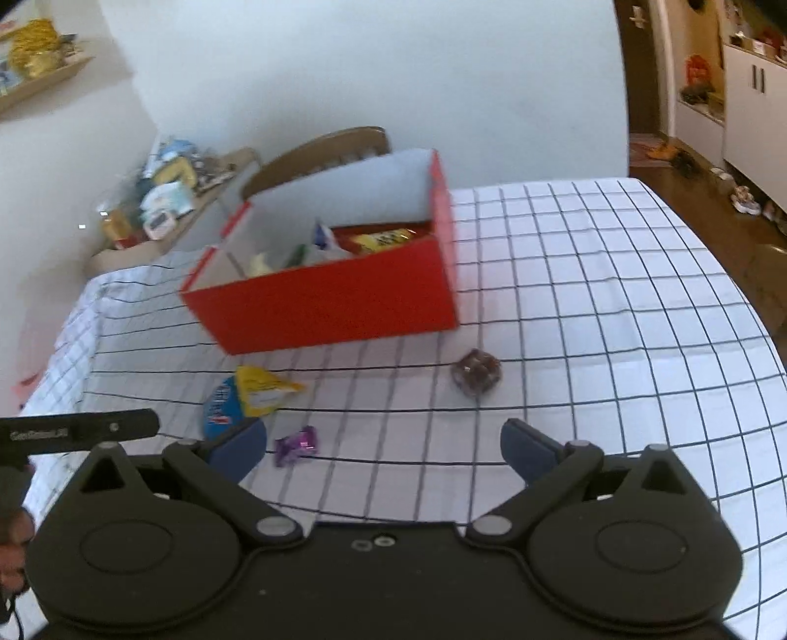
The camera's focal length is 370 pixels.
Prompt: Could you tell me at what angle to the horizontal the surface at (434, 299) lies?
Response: 86°

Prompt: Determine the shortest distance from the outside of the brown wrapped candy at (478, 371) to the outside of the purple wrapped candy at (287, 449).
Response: 12.7 cm

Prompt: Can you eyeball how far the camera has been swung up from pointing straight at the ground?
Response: 47°

